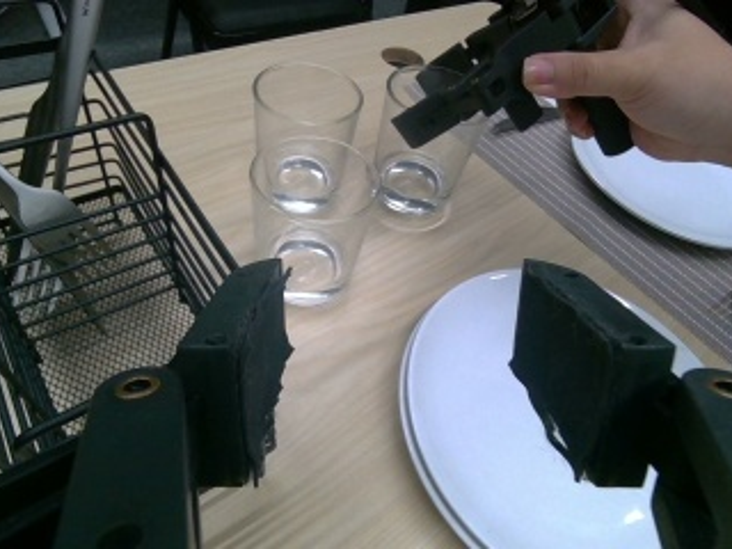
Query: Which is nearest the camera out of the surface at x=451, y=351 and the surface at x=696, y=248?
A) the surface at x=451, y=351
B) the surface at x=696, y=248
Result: A
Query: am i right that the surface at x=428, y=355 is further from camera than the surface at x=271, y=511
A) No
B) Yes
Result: B
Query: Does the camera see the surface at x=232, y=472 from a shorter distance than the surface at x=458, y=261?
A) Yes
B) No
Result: A
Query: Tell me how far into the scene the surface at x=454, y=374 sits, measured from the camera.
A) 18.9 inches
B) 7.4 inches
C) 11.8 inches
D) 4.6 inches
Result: C
